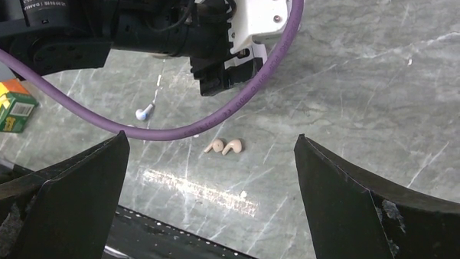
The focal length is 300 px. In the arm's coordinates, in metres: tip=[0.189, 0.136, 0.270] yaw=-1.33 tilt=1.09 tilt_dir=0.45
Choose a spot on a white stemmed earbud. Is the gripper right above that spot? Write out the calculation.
White stemmed earbud: at (141, 114)
Where the gripper would land: (294, 151)
Error right in the picture ≈ -0.229 m
Error up in the picture ≈ 0.057 m
Picture right, in the arm's axes = (cos(yaw), sin(yaw)) = (cos(-1.33), sin(-1.33)) = (0.238, -0.971)
Picture up, in the arm's axes = (-sin(yaw), cos(yaw)) = (0.971, 0.238)
Move = error right × picture right + error up × picture up = -0.229 × (0.238, -0.971) + 0.057 × (0.971, 0.238) = (0.001, 0.236) m
New position = tip + move = (0.189, 0.136) + (0.001, 0.236) = (0.190, 0.372) m
Length of the move = √(0.001² + 0.236²) = 0.236 m
Lined up (within 0.02 m)? 0.236 ≥ 0.02, so no
